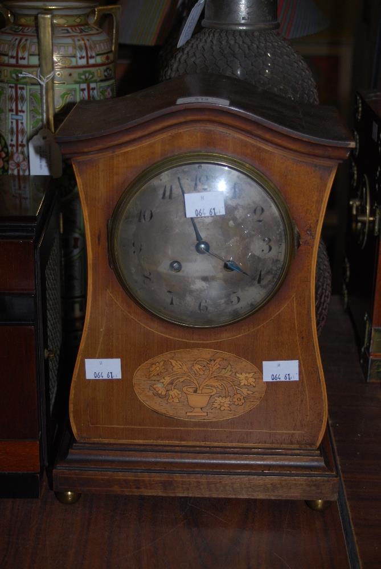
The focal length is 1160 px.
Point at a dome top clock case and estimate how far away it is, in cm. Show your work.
Pixel: (202, 291)
Opposite edges: (196, 493), (205, 78)
Size in the image = √((205 - 196)² + (493 - 78)²) = 415 px
True size ≈ 29.1 cm
Distance = focal length × true size / size in the image = 1160 × 29.1 / 415 = 81.3 cm
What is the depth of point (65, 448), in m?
0.86
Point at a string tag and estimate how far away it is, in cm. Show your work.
Pixel: (44, 139)
Opposite edges: (38, 69), (46, 174)
Size in the image = √((46 - 38)² + (174 - 69)²) = 105 px
True size ≈ 9.2 cm
Distance = focal length × true size / size in the image = 1160 × 9.2 / 105 = 101.6 cm
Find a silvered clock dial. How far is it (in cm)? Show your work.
Pixel: (201, 240)
Opposite edges: (109, 240), (293, 242)
Size in the image = √((293 - 109)² + (242 - 240)²) = 184 px
True size ≈ 12.6 cm
Distance = focal length × true size / size in the image = 1160 × 12.6 / 184 = 79.4 cm
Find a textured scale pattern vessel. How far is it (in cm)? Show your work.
Pixel: (263, 74)
Opposite edges: (226, 31), (324, 322)
Size in the image = √((324 - 226)² + (322 - 31)²) = 307 px
True size ≈ 24.4 cm
Distance = focal length × true size / size in the image = 1160 × 24.4 / 307 = 92.2 cm
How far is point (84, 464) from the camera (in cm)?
84.7
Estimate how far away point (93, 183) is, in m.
0.80
